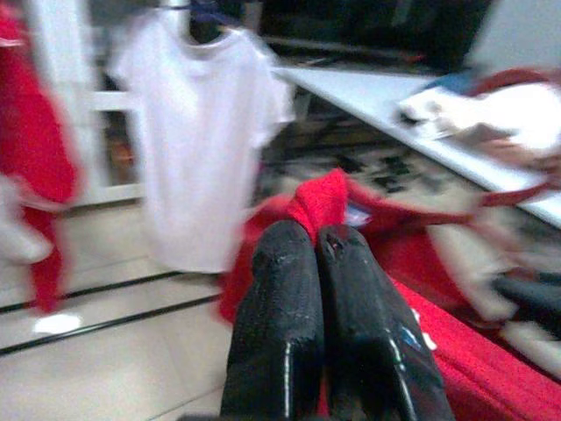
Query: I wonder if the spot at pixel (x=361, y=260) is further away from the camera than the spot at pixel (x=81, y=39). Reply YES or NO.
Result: NO
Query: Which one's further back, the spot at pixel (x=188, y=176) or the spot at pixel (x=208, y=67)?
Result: the spot at pixel (x=188, y=176)
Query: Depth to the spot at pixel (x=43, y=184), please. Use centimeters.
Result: 55.9cm
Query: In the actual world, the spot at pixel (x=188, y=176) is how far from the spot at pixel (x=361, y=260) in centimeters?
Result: 86.6cm
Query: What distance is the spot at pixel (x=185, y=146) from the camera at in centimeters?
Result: 86.1cm
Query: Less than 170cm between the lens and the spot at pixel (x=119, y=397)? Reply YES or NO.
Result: YES
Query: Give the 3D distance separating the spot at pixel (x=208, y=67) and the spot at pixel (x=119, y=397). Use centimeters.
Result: 78.5cm
